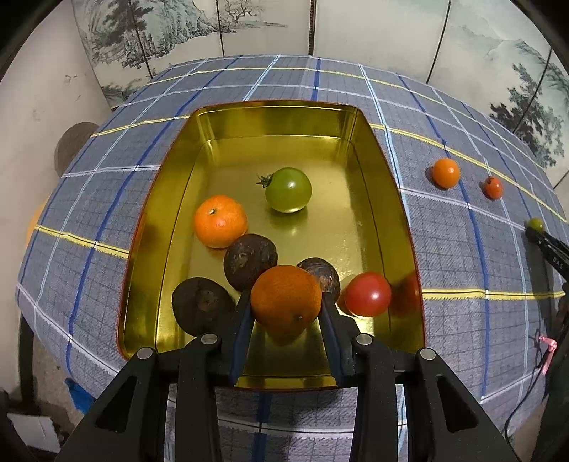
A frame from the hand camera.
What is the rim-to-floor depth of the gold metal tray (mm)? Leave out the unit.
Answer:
45
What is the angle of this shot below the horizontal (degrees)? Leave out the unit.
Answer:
61
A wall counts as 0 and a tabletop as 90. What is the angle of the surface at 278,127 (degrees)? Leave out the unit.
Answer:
1
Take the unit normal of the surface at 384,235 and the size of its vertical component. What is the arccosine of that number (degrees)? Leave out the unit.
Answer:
88
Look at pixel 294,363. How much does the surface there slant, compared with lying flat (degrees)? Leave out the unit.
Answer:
1
